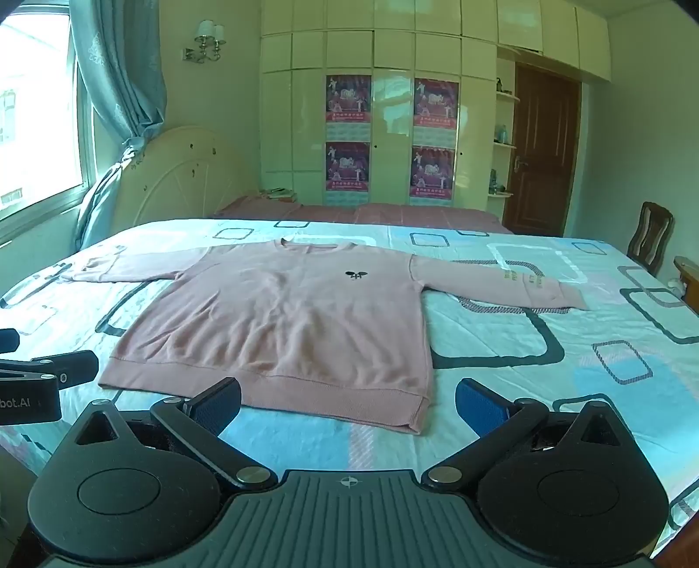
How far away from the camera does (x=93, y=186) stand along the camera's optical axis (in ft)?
3.216

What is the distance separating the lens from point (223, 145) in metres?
1.938

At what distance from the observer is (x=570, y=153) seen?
106.64 inches

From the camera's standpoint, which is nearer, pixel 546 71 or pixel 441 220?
pixel 441 220

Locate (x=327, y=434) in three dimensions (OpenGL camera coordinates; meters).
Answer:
(-0.023, -0.137, -0.319)

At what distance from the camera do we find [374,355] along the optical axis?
1.416 feet

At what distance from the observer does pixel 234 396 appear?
0.381 ft

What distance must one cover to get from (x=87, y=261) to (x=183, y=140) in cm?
113.9

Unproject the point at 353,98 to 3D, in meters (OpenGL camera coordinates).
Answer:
(0.028, 1.736, -2.386)

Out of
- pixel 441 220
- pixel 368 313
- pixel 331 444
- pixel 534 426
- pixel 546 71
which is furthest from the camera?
pixel 546 71

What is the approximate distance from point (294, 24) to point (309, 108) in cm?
85.6

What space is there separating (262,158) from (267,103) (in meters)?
0.530

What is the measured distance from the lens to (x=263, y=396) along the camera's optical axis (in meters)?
0.358

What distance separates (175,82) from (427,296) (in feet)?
5.914

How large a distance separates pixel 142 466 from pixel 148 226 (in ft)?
3.792

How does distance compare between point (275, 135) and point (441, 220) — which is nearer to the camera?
point (441, 220)

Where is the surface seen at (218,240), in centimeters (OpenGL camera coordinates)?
(-36.4, 17.2, -84.2)

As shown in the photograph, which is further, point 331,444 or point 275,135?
point 275,135

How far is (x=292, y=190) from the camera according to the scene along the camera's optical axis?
9.324ft

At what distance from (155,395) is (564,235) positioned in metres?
4.068

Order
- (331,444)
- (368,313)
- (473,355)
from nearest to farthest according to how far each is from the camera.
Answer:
(331,444), (473,355), (368,313)

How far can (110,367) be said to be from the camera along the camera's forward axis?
36.6 cm

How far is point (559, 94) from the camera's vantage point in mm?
2399
